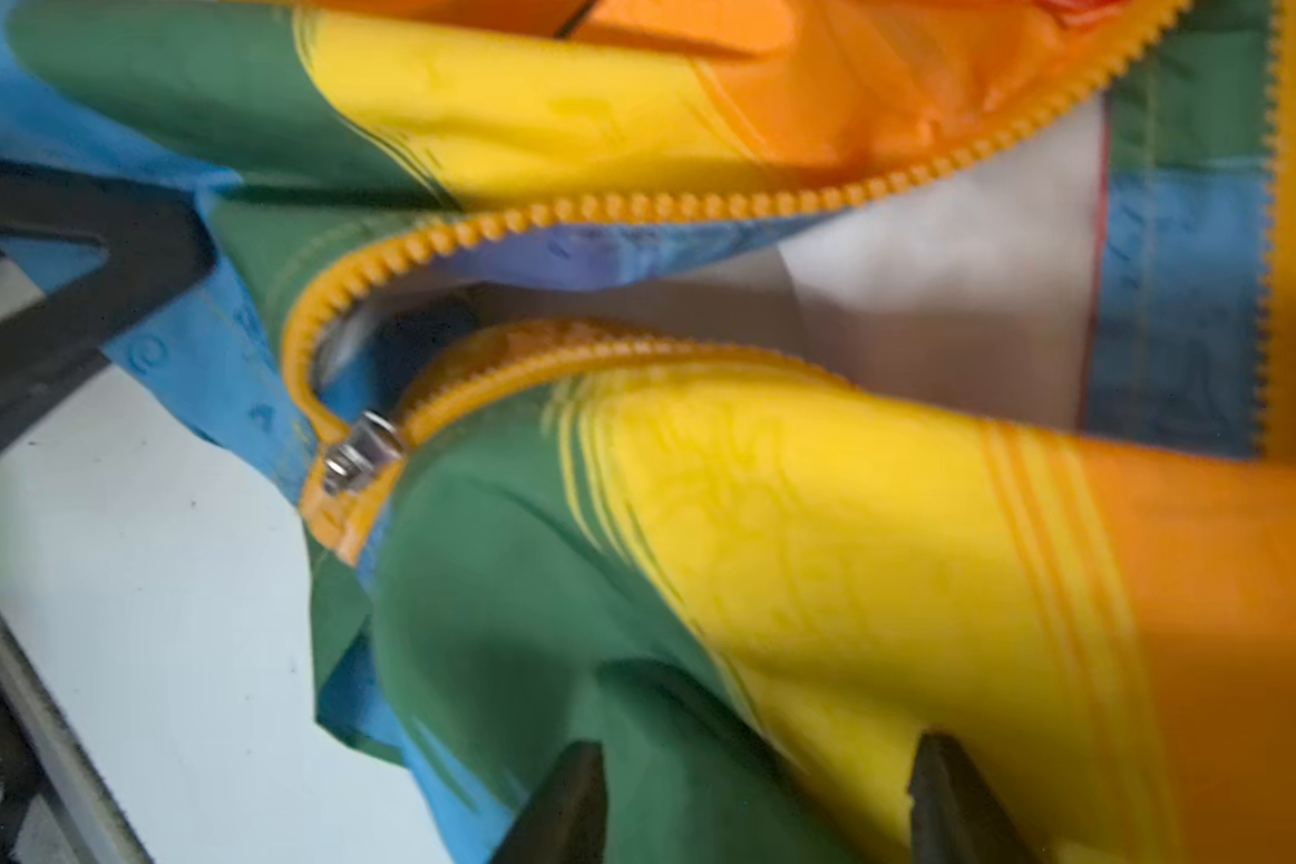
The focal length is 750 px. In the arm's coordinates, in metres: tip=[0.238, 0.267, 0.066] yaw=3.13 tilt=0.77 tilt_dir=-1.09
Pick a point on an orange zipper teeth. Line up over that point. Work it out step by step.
Orange zipper teeth: at (704, 207)
Spot straight below the gripper: (769, 765)
Offset right in the image ≈ -0.011 m
Offset up in the image ≈ 0.077 m
Image right, in the arm's axes = (cos(yaw), sin(yaw)) = (cos(3.13), sin(3.13)) = (-1.000, 0.012)
Image up, in the arm's axes = (-sin(yaw), cos(yaw)) = (-0.012, -1.000)
Move = offset right · image right + offset up · image up = -0.011 · (-1.000, 0.012) + 0.077 · (-0.012, -1.000) = (0.010, -0.077) m
Goal = tip + move = (0.238, 0.267) + (0.010, -0.077) = (0.248, 0.190) m
Length of the move = √(0.010² + (-0.077)²) = 0.078 m
Lined up before the move (within 0.02 m)? 0.078 ≥ 0.02, so no
